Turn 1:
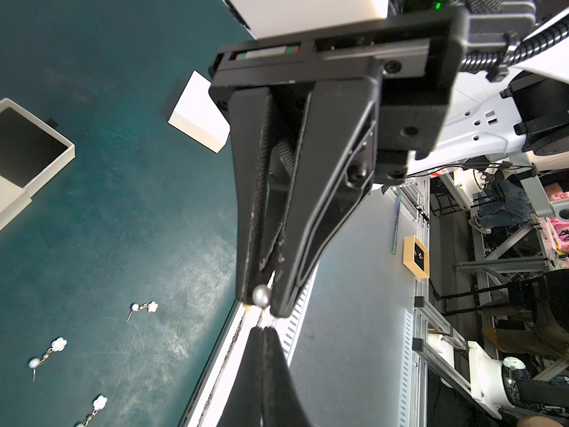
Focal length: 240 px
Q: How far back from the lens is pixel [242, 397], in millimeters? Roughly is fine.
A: 63
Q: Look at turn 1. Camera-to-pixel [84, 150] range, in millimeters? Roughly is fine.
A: 284
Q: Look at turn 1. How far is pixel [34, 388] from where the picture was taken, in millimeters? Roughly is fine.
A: 217
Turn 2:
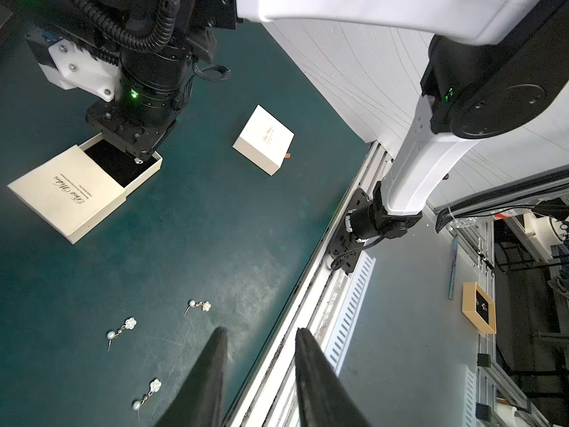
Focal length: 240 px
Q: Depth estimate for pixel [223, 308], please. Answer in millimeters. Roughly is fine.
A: 343
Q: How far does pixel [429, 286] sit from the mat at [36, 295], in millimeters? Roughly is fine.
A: 740
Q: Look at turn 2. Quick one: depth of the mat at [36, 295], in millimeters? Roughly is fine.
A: 237
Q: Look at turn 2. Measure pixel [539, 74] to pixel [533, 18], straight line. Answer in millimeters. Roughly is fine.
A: 39
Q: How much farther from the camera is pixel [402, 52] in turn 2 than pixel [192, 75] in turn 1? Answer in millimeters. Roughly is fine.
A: 173
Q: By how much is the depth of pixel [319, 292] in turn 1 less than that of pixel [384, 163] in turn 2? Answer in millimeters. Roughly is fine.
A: 199
